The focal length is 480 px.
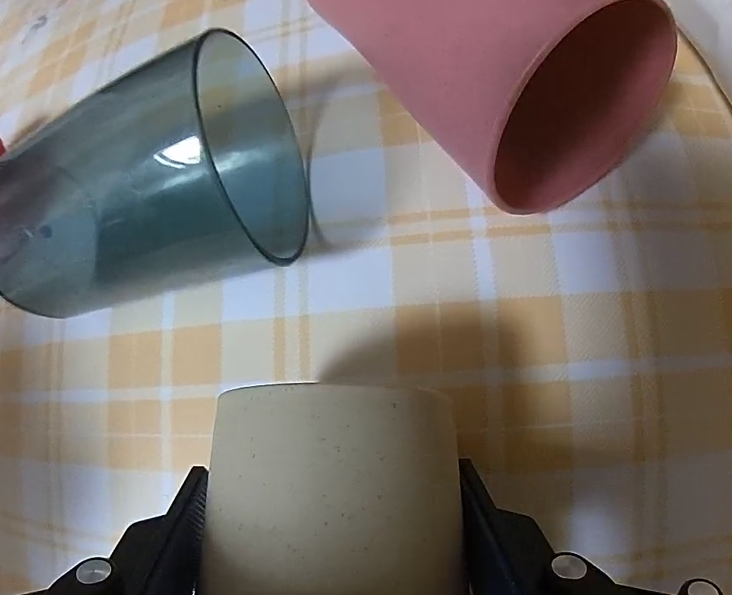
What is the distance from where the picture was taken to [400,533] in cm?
7.7

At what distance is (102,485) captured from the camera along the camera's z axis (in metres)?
0.147

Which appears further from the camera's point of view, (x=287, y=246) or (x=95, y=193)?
(x=287, y=246)

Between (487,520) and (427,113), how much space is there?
0.309 feet

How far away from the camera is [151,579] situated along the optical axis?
0.217ft

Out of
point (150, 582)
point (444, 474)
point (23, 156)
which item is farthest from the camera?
point (23, 156)

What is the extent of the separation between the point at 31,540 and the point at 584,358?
0.222 meters

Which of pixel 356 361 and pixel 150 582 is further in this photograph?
pixel 356 361

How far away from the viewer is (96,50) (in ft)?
0.712

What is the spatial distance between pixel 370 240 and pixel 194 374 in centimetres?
7.1

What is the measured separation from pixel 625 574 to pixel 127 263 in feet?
0.538

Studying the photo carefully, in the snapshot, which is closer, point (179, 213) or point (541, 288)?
point (179, 213)

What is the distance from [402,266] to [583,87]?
83mm

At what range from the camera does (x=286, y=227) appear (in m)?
0.143

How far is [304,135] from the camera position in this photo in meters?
0.164

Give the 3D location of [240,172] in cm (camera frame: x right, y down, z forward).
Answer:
(-3.8, -4.0, 14.3)

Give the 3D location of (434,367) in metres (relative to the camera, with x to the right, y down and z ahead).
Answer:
(0.020, 0.019, 0.134)

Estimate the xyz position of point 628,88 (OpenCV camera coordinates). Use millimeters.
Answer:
(79, -65, 120)

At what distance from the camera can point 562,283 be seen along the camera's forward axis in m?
0.132

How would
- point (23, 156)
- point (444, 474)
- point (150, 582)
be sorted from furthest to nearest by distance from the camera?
point (23, 156)
point (444, 474)
point (150, 582)

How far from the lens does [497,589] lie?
73 mm

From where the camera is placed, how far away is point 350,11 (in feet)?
0.405

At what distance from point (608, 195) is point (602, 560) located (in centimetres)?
10.9
